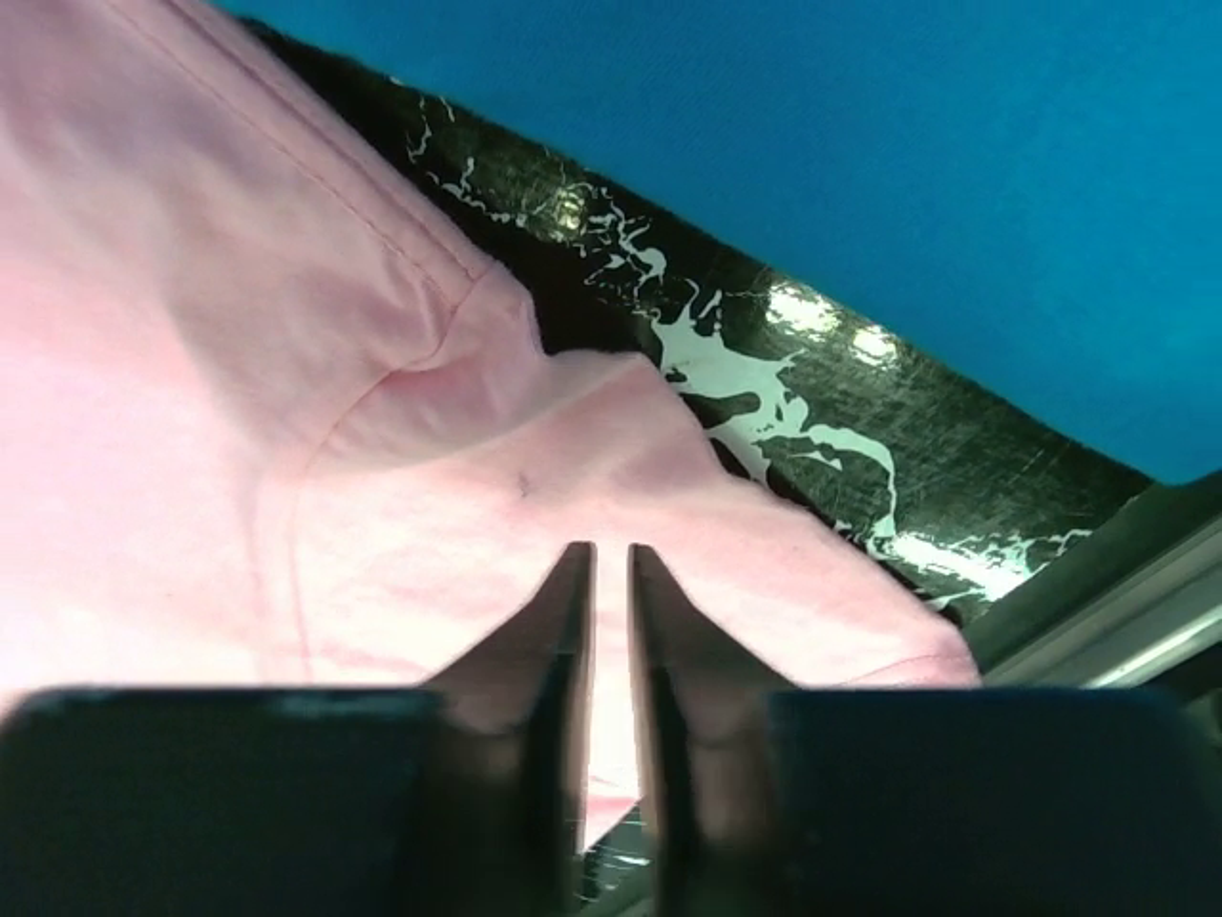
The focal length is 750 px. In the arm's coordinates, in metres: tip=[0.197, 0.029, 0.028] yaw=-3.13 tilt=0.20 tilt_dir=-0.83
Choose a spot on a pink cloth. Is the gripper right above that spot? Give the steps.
Pink cloth: at (298, 453)
Going straight down, the gripper lands at: (621, 500)
Gap right in the picture: about -0.072 m
Gap up in the picture: about 0.007 m
Picture right, in the arm's axes = (cos(yaw), sin(yaw)) = (cos(-3.13), sin(-3.13)) = (-1.000, -0.012)
Picture up, in the arm's axes = (-sin(yaw), cos(yaw)) = (0.012, -1.000)
Move = gap right * picture right + gap up * picture up = -0.072 * (-1.000, -0.012) + 0.007 * (0.012, -1.000) = (0.072, -0.006) m
New position = tip + move = (0.197, 0.029) + (0.072, -0.006) = (0.269, 0.023) m
Length of the move = sqrt(0.072^2 + (-0.006)^2) = 0.072 m
Lined up (within 0.02 m)? 0.072 >= 0.02, so no
